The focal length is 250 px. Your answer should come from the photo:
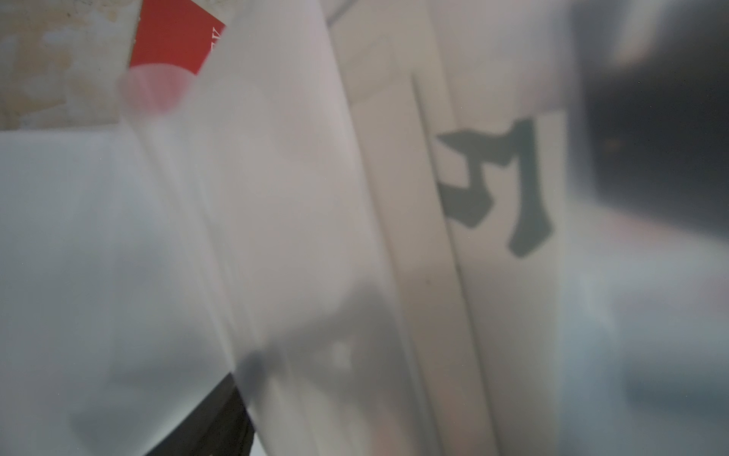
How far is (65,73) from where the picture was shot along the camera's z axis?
0.122m

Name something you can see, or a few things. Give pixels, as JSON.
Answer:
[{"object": "printed white card", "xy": [493, 185]}, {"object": "blurred sleeve", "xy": [276, 198]}]

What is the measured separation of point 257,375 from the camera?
0.326 feet

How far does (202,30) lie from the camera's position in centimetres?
17.9

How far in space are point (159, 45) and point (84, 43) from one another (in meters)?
0.035

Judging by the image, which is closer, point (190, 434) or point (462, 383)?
point (190, 434)

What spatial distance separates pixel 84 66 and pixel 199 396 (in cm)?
16.5

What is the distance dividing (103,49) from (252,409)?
0.601 feet

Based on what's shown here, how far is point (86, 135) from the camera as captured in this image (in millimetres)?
123

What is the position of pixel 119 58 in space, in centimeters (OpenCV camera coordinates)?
(-13.3, -8.4, 14.0)

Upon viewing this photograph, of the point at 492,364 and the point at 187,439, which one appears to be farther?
the point at 492,364

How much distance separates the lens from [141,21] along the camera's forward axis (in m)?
0.151

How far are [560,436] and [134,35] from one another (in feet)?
0.916

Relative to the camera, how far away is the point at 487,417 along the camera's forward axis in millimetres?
73

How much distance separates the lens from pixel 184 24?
6.73 inches

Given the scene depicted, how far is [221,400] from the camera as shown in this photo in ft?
0.230

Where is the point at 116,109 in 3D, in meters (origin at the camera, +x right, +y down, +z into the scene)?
(-0.129, -0.056, 0.135)

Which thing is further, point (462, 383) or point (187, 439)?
point (462, 383)
